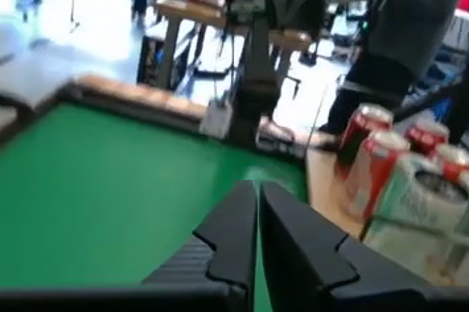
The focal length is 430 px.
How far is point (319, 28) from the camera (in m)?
0.53
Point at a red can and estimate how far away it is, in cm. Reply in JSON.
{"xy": [385, 147], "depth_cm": 56.8}
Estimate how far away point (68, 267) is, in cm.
48.6
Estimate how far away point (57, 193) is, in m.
0.60
